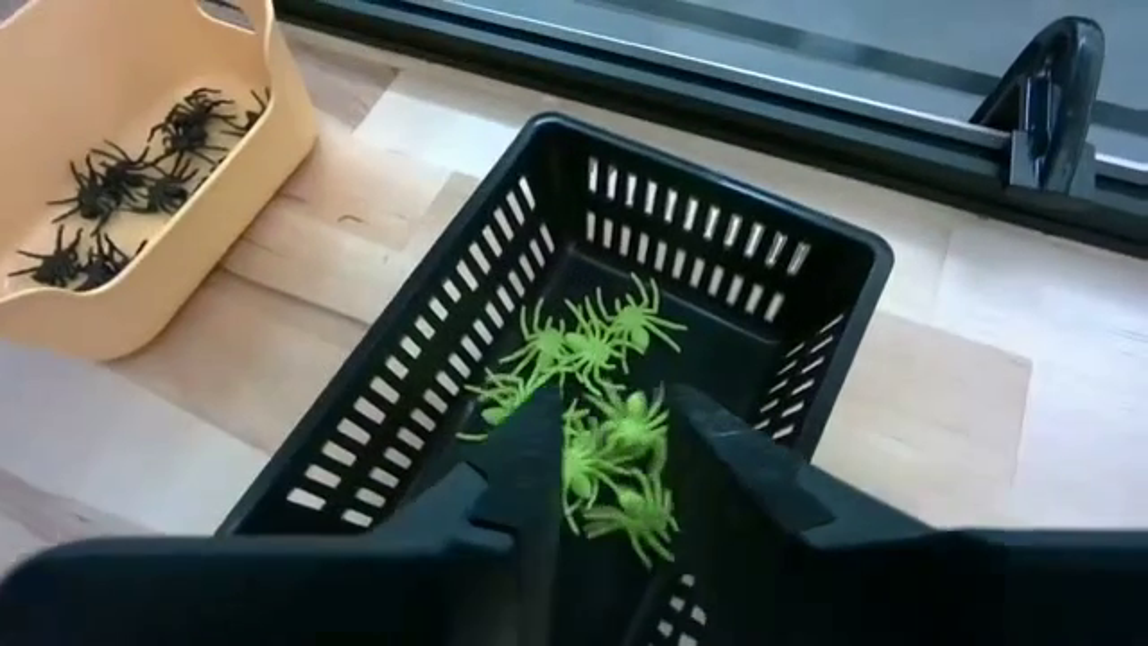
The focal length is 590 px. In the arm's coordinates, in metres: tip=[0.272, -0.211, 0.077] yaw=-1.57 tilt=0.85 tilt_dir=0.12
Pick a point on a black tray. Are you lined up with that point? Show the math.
Black tray: pixel (413, 359)
Going straight down, the gripper lands at: (639, 495)
Offset right in the image ≈ -0.062 m
Offset up in the image ≈ 0.033 m
Image right, in the arm's axes = (cos(yaw), sin(yaw)) = (cos(-1.57), sin(-1.57)) = (0.001, -1.000)
Image up, in the arm's axes = (-sin(yaw), cos(yaw)) = (1.000, 0.001)
Move = offset right × image right + offset up × image up = -0.062 × (0.001, -1.000) + 0.033 × (1.000, 0.001) = (0.033, 0.062) m
New position = tip + move = (0.272, -0.211) + (0.033, 0.062) = (0.305, -0.149) m
Distance to move = √(0.033² + 0.062²) = 0.070 m
Lined up (within 0.02 m)? 0.070 ≥ 0.02, so no
